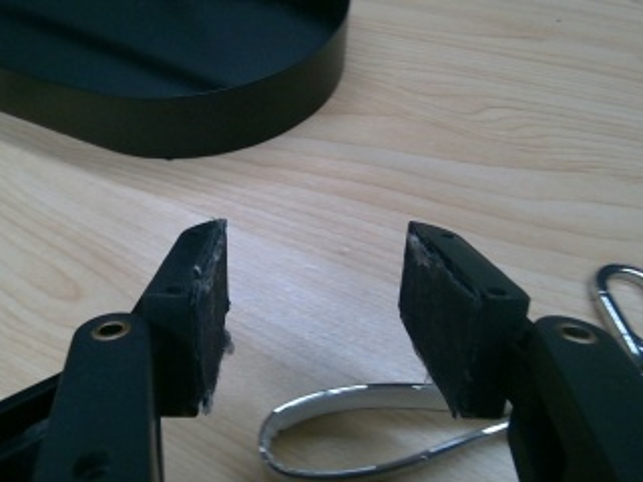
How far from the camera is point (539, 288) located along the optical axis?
0.485ft

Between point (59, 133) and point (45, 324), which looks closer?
point (45, 324)

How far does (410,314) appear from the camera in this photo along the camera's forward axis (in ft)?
0.33

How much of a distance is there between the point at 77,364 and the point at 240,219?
107 millimetres

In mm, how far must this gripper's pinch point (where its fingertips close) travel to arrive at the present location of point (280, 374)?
37

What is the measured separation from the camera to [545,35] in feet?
0.79

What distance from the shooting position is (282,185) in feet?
0.56

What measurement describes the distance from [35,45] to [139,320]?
236 millimetres

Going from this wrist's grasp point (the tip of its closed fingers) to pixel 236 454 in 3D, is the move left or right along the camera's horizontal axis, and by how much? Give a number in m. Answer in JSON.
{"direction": "left", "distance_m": 0.021}

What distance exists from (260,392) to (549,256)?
0.351 feet

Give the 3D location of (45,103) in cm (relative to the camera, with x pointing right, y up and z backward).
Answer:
(-11.5, 5.7, -17.1)

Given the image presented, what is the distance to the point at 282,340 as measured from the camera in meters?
0.13

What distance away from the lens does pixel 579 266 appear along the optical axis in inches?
6.06

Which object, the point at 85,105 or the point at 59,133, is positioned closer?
the point at 85,105

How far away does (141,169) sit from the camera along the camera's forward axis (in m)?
0.17

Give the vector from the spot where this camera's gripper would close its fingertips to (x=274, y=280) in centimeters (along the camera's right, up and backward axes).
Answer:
(-1.4, -0.7, -3.3)

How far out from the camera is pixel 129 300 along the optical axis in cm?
13.9

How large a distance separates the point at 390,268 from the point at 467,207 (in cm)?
4.1

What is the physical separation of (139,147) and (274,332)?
98mm

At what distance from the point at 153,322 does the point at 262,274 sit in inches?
3.08

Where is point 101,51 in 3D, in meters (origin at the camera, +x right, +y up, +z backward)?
(-0.118, 0.102, -0.223)

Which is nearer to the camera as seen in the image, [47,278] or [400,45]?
[47,278]

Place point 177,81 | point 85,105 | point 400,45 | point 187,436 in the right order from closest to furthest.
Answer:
1. point 187,436
2. point 85,105
3. point 177,81
4. point 400,45

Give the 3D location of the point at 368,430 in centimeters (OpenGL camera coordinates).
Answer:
(1.2, -5.1, -11.9)

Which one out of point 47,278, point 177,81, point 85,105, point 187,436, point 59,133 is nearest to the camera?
point 187,436

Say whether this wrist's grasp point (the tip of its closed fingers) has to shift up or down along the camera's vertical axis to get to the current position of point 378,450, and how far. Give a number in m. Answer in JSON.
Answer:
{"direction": "down", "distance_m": 0.049}

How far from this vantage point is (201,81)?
210 mm
